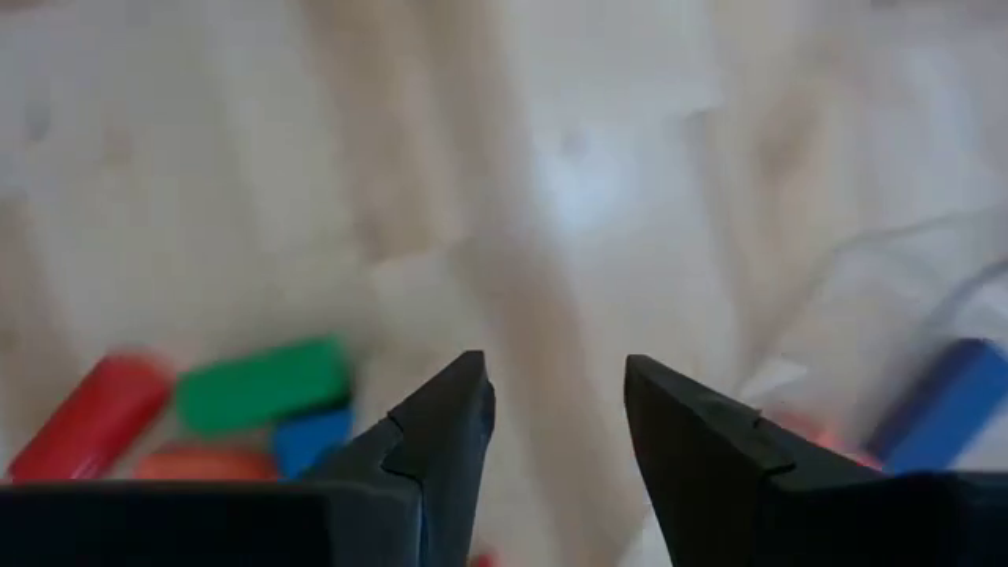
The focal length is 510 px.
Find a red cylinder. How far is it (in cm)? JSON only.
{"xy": [114, 407], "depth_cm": 19.8}
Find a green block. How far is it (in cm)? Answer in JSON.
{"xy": [240, 392], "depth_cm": 19.9}
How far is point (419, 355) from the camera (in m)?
0.23
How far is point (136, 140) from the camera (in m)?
0.22
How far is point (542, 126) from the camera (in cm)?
22.7
